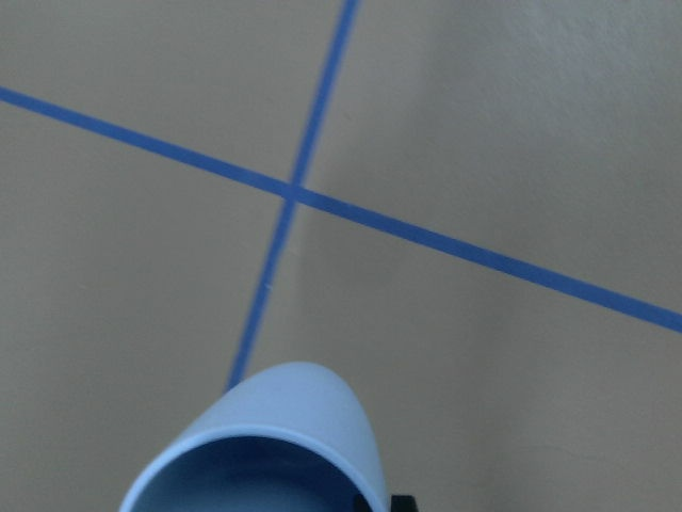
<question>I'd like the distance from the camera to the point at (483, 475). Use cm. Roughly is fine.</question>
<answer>approx. 32 centimeters</answer>
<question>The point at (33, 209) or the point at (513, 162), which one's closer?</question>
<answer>the point at (513, 162)</answer>
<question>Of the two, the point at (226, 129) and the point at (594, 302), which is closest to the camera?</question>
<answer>the point at (594, 302)</answer>
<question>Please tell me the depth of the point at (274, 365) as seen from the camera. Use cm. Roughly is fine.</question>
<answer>approx. 35 centimeters</answer>
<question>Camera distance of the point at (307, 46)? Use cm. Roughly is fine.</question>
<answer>approx. 35 centimeters</answer>
